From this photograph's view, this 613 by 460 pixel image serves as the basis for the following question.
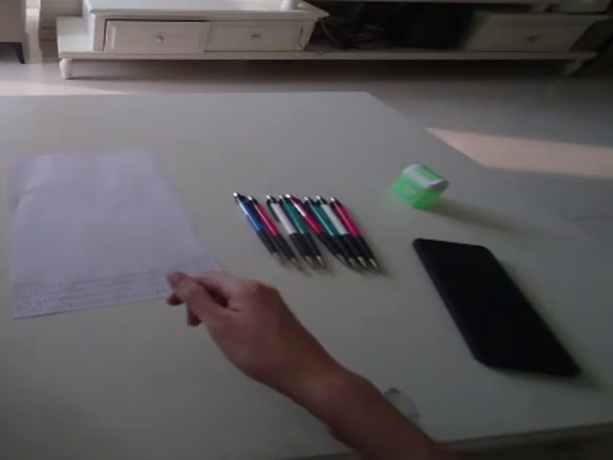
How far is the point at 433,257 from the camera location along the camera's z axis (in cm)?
62.5

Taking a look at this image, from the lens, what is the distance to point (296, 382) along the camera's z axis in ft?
1.116

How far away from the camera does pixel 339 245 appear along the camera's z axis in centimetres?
59.6

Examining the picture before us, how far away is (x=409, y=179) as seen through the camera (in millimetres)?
694

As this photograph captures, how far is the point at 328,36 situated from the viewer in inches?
77.02

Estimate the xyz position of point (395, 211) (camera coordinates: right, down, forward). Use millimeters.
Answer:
(102, -36, 675)

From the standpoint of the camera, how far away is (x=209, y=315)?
1.165 ft

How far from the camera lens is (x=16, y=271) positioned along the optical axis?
1.426 ft

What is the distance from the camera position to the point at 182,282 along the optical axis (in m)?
0.373

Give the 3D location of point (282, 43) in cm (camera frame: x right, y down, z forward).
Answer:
(-4.0, -92.7, 173.8)

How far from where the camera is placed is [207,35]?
154.5 cm
